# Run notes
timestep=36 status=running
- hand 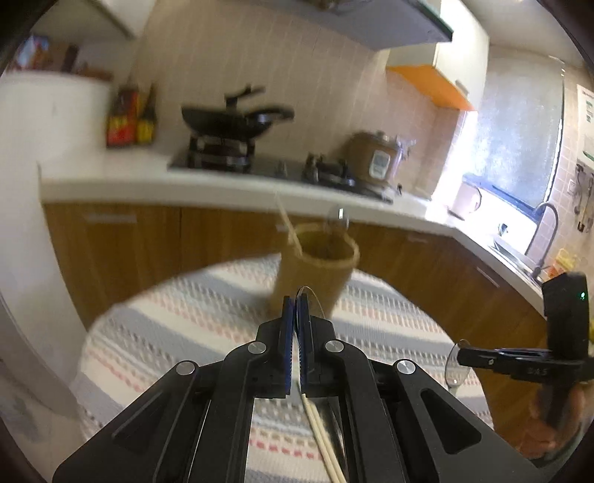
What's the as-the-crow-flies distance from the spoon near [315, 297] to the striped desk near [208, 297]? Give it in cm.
16.2

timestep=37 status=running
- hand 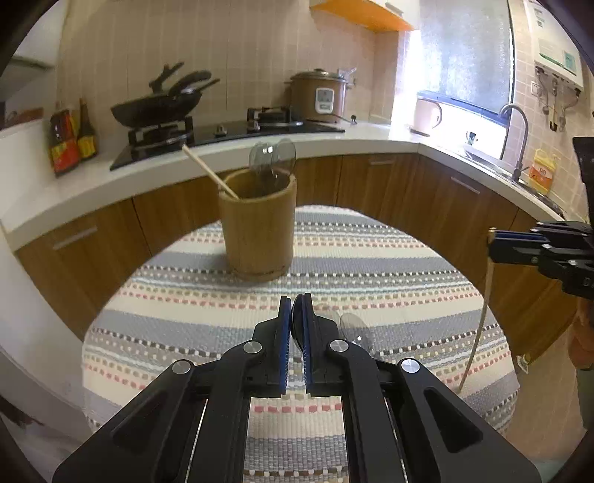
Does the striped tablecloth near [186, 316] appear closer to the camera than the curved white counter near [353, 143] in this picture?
Yes

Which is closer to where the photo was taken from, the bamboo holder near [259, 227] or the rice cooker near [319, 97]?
bamboo holder

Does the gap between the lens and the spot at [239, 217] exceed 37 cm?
No

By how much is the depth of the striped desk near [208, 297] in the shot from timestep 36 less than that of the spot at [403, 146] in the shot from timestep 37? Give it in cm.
46.6

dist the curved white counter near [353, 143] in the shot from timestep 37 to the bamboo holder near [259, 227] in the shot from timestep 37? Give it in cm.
53.9

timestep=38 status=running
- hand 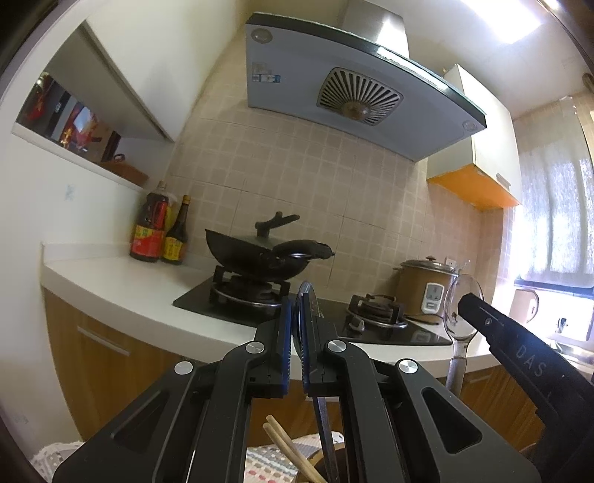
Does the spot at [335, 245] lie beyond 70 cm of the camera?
Yes

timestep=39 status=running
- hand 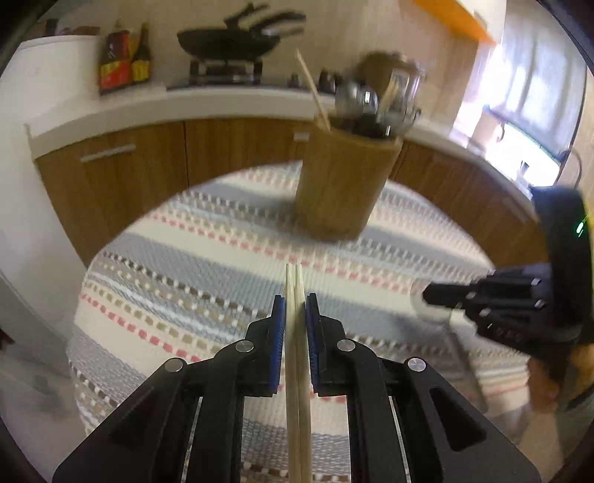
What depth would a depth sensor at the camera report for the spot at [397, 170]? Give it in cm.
64.5

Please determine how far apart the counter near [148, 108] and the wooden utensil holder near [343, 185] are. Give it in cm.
38.1

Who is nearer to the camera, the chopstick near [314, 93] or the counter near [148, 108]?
chopstick

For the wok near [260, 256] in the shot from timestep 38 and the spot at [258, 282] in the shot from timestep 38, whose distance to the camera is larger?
spot at [258, 282] in the shot from timestep 38

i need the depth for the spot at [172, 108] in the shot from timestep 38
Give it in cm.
69.9

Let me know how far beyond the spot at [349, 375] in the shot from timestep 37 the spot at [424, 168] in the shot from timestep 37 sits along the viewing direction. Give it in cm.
80.6

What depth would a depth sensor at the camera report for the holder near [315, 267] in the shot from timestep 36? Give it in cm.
25.1

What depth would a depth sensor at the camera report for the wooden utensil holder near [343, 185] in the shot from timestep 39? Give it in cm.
21.0

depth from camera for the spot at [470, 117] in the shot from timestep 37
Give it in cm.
95.9

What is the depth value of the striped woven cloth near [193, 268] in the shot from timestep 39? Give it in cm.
20.4

